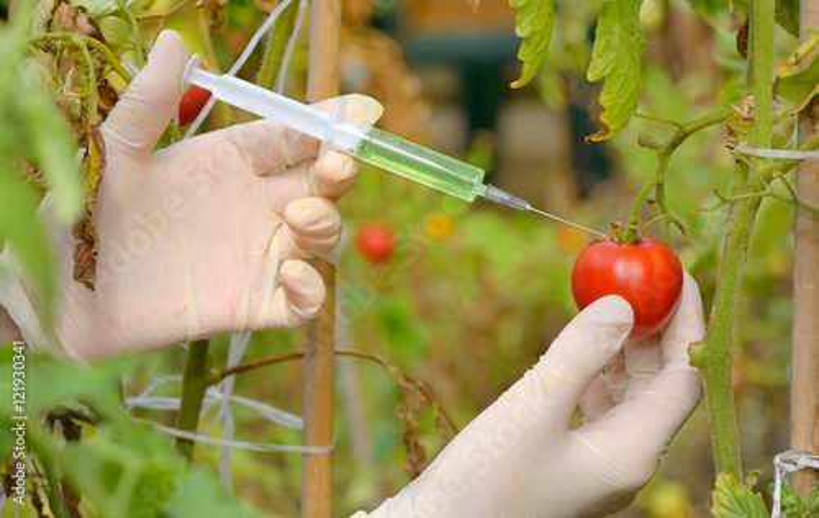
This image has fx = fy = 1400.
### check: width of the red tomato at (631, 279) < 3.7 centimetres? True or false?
False

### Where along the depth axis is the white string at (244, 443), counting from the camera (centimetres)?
The depth is 73.1 centimetres.

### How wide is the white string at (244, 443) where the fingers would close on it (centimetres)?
Something like 0.3 centimetres.

